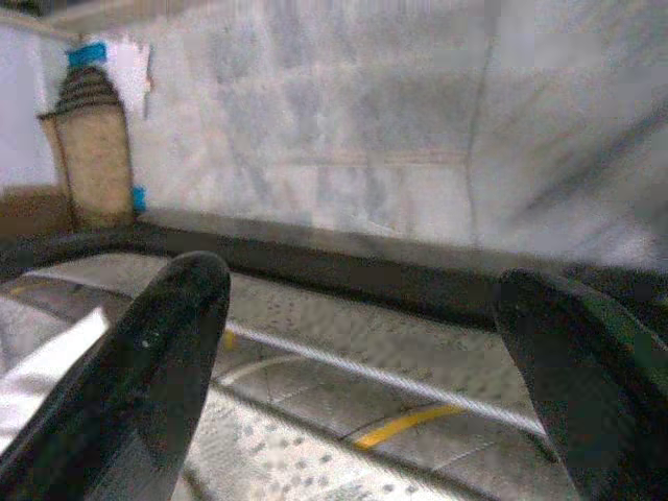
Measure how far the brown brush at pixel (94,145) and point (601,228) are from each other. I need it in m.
0.991

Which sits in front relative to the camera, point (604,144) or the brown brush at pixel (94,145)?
point (604,144)

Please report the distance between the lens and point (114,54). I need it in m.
0.920

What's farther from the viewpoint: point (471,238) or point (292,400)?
point (471,238)

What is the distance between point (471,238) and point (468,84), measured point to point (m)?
0.224

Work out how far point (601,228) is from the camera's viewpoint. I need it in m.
0.556

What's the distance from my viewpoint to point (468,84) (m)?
0.598

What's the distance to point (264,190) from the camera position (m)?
0.812

